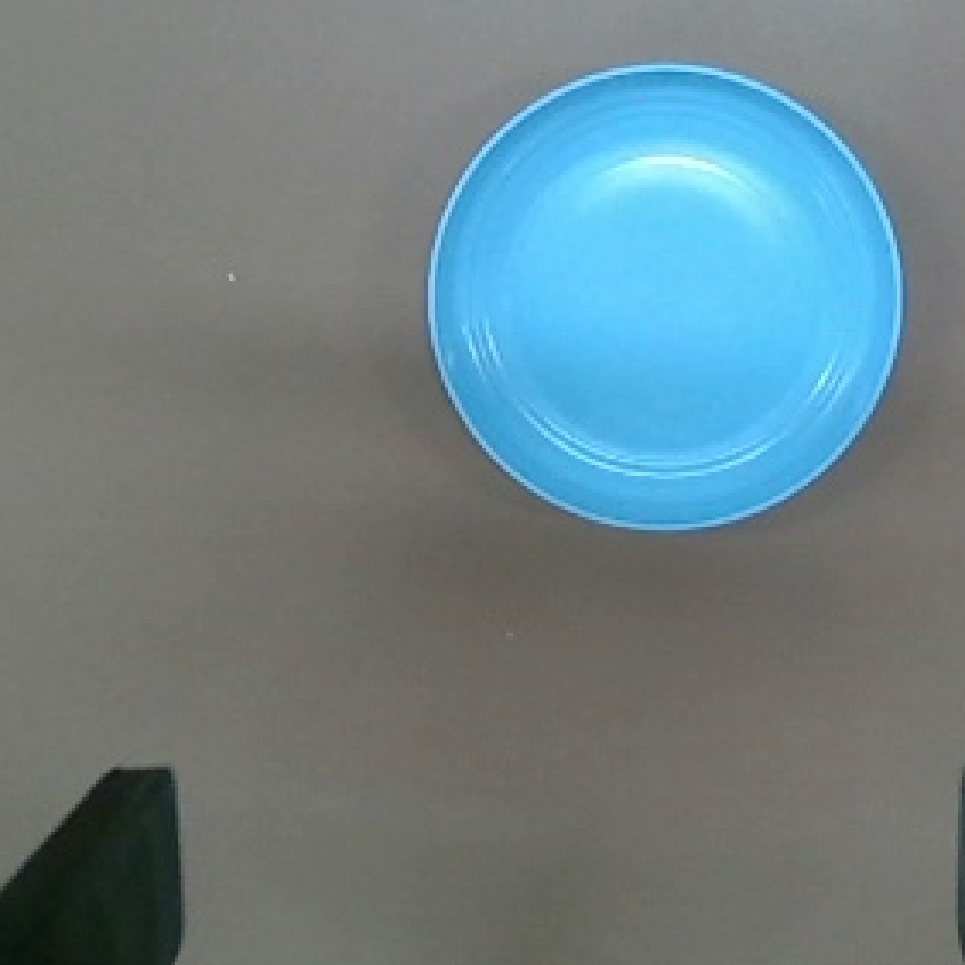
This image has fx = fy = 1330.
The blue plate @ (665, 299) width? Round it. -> approx. 8 inches
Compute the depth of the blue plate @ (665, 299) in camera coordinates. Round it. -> approx. 22 inches
